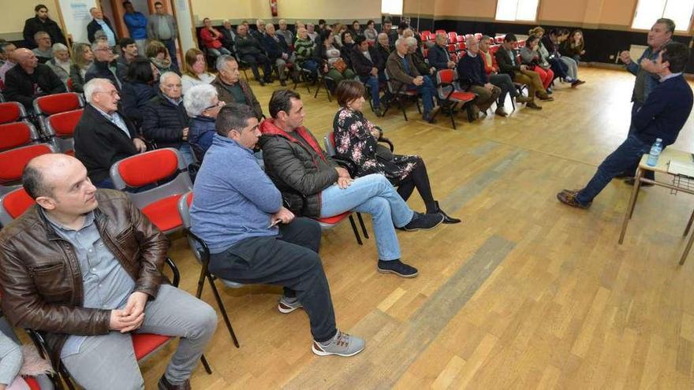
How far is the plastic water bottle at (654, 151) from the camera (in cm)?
275.6
